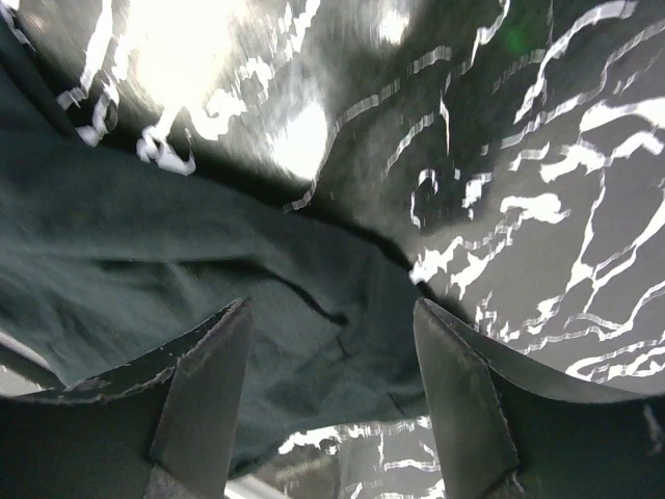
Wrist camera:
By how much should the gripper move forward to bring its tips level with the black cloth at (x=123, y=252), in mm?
26
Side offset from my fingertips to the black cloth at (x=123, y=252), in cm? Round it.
9 left
